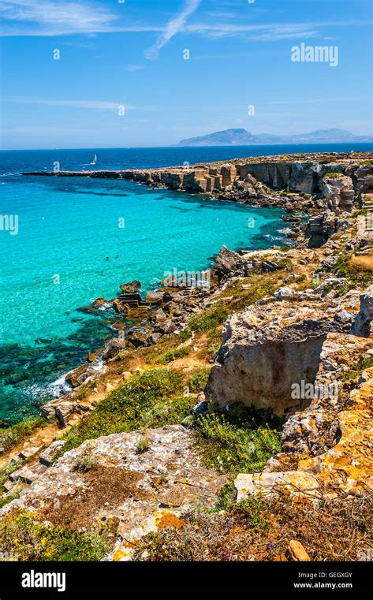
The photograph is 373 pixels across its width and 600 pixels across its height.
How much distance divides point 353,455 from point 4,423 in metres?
17.2

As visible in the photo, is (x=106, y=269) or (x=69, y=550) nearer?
(x=69, y=550)

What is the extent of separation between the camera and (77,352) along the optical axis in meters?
25.3

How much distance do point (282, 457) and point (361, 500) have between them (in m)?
1.88

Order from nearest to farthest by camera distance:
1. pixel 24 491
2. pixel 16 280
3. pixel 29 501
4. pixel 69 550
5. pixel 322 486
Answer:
pixel 322 486 → pixel 69 550 → pixel 29 501 → pixel 24 491 → pixel 16 280

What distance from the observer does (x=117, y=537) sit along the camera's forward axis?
6.95m

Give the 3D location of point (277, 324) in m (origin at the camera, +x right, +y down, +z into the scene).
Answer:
(2.51, 0.67, 10.55)

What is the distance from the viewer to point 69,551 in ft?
22.0

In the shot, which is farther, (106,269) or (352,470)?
(106,269)

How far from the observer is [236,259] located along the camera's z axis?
38053 millimetres

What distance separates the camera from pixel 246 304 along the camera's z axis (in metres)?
23.4

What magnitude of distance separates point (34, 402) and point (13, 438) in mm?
3792

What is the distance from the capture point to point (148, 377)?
16.0m

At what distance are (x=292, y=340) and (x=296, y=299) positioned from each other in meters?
8.05

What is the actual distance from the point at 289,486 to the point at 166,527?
1.91m

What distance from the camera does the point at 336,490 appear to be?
18.0ft

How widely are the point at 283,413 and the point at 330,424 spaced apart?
3046 mm

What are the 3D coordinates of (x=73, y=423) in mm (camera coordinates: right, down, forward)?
(-4650, 5103, 15886)

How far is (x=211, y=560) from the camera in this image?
194 inches

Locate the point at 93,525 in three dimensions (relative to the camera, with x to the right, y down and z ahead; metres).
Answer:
(-1.76, 4.28, 7.31)

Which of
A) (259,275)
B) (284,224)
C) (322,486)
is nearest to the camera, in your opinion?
(322,486)

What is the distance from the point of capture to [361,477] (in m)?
5.55

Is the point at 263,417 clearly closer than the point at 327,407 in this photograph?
No
